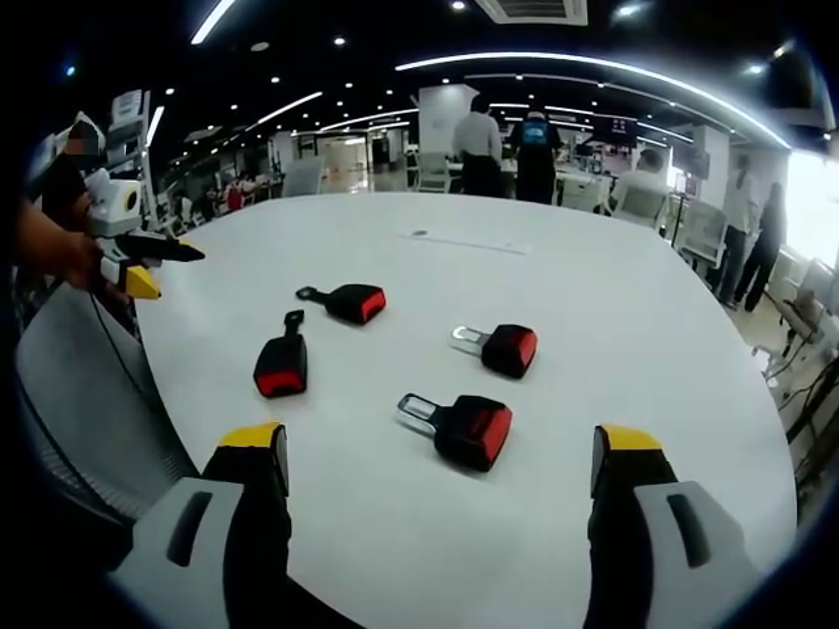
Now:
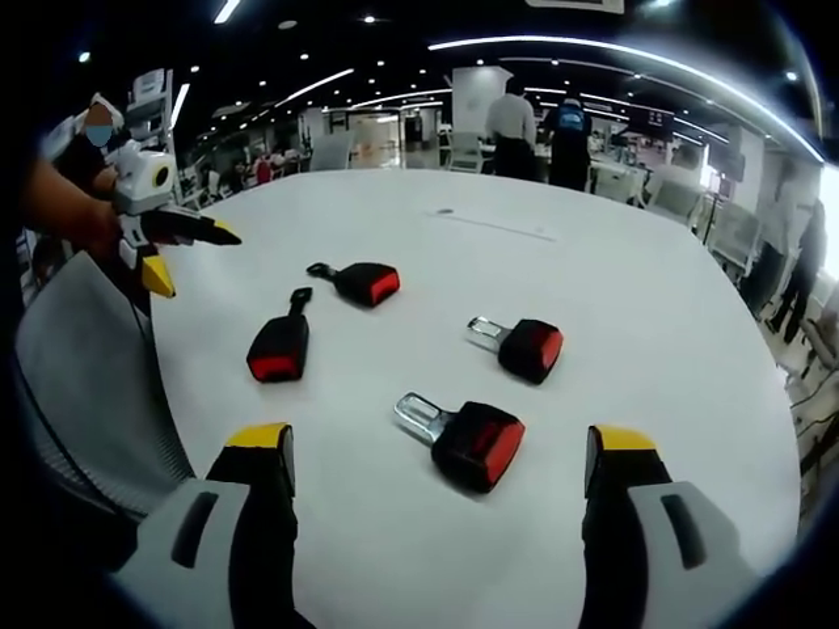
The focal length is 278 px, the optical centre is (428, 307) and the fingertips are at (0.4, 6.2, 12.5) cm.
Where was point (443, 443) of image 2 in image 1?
[444, 431]
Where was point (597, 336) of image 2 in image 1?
[569, 335]
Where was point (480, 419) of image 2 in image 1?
[473, 410]
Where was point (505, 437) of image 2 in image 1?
[496, 421]
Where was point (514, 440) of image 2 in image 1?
[505, 424]
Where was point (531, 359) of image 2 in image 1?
[511, 358]
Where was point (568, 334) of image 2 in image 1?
[541, 335]
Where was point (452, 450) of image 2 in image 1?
[453, 434]
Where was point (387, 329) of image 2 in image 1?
[378, 343]
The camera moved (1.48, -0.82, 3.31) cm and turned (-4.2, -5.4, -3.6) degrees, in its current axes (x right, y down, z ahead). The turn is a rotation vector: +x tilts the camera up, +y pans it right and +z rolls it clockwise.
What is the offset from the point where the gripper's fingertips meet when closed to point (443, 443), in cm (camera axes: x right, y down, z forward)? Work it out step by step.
In image 1: (444, 431)
Lens distortion: small
Without the rotation = (444, 431) rotated by (4.2, 5.4, 3.6) degrees = (463, 410)
Disparity in y = 410 - 443 = -33 px
Pixels from centre = 410 - 307 = 103 px
Depth = (focal length * move down - pixels from centre * move ahead) / disparity = (278 * (-0.82) - 103 * 3.31) / (-33) = (-227.96 - 340.93) / (-33) = -568.89 / (-33) = 17.2 cm
Right of the camera: about 1.1 cm
Down from the camera: about 9.2 cm
From the fingertips = (right, down, depth) - fingertips = (1.1, 9.2, 17.2) - (0.4, 6.2, 12.5) = (0.7, 3.0, 4.7) cm
Between the fingers? no
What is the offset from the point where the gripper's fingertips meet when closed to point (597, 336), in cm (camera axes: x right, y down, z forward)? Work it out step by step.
In image 1: (569, 335)
Lens distortion: too large to triangulate
Depth: about 26.7 cm
Right of the camera: about 18.8 cm
Down from the camera: about 3.2 cm
From the fingertips = (right, down, depth) - fingertips = (18.8, 3.2, 26.7) - (0.4, 6.2, 12.5) = (18.4, -3.0, 14.2) cm
Between the fingers? no
